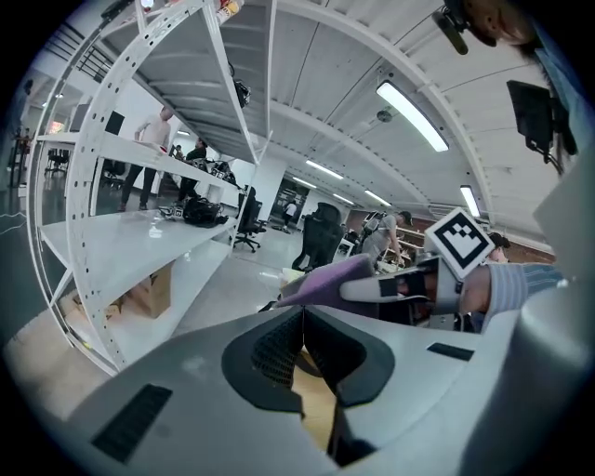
Relative to the camera, is the spot at pixel (x=390, y=136) farther off than the spot at pixel (x=320, y=285)? Return a boolean.
Answer:
true
what is distance of the spot at pixel (x=265, y=123) to the camera
Roughly is fine. Spell it out.
Answer:
one hundred thirty-three centimetres
Roughly how far is the spot at pixel (x=265, y=123) from the spot at pixel (x=347, y=293) in the actual scene? Roughly is fine. Spell it out.
Answer:
one hundred eighty-six centimetres
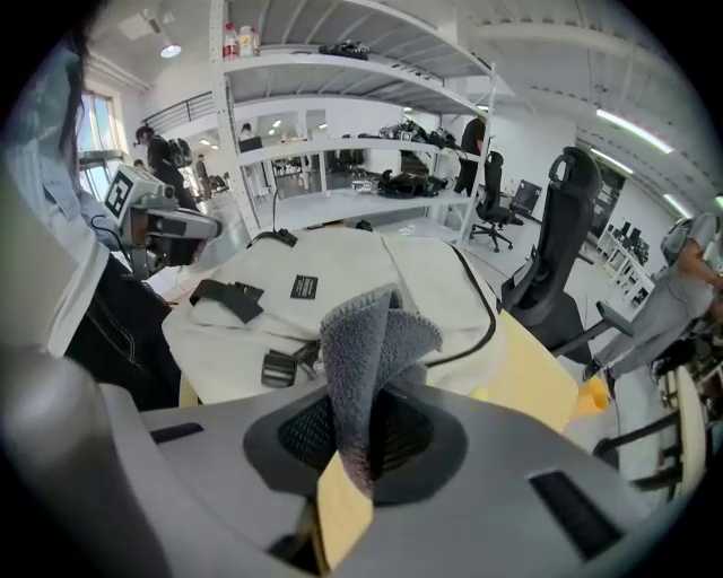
Relative to the camera, is the spot at pixel (x=489, y=290) farther off than the spot at pixel (x=339, y=368)? Return a boolean.
Answer:
true
what is distance of the spot at pixel (x=481, y=350) to the camera
Roughly is fine. Spell it out.
Answer:
seventeen centimetres
Roughly how far is the spot at pixel (x=339, y=368) from the spot at pixel (x=476, y=281) in the actual scene? Roughly is fine. Spell it out.
Answer:
twenty-six centimetres
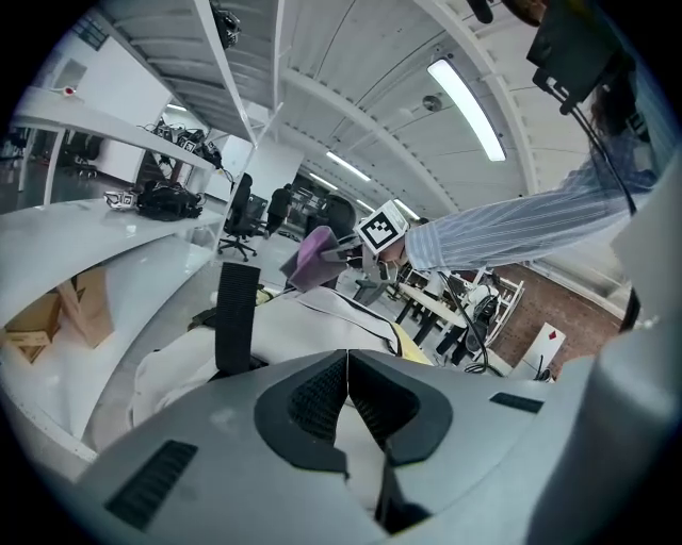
Relative to the camera, is the spot at pixel (x=268, y=356) farther off than the spot at pixel (x=400, y=144)? Return a boolean.
Answer:
false
what is distance of the spot at pixel (x=427, y=202) to the camera
Roughly is fine. Spell it out.
Answer:
three hundred ninety-one centimetres
Roughly how far is the spot at pixel (x=348, y=191) from the spot at pixel (x=443, y=145) in the actual scene? Roughly is fine. Spell it out.
Answer:
three hundred forty-one centimetres
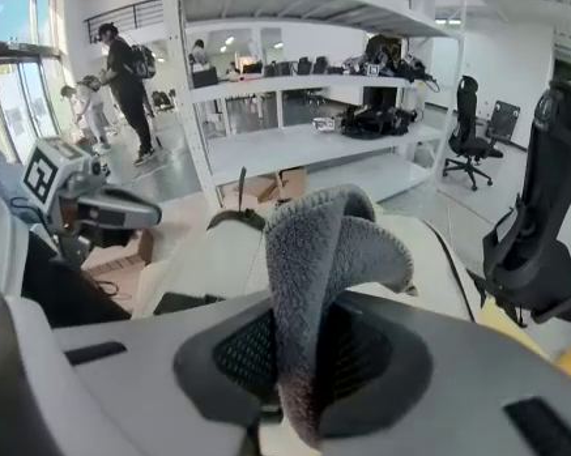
Relative to the camera, is the spot at pixel (x=362, y=60) farther off than the spot at pixel (x=392, y=150)? Return a boolean.
Answer:
false
what is distance of the spot at pixel (x=450, y=207) to the camera
Roughly is fine. Spell it out.
Answer:
one hundred forty-eight centimetres
Roughly how far is the spot at pixel (x=271, y=233) from the spot at pixel (x=323, y=292) in the actual scene? Roughly is fine. Spell it out.
Answer:
three centimetres
